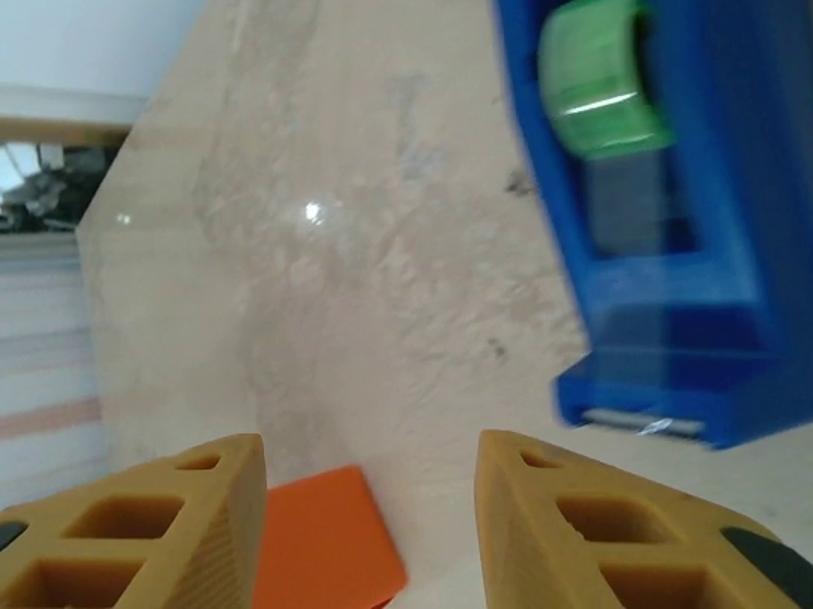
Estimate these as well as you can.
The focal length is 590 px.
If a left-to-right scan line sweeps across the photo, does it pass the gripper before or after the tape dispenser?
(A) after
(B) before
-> B
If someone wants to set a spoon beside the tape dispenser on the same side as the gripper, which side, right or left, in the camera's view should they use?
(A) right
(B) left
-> B
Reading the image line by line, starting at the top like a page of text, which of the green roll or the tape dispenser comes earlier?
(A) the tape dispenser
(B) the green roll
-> B
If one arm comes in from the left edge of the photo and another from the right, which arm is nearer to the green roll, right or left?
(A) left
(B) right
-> B
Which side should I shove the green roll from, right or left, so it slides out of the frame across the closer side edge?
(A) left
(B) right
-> A
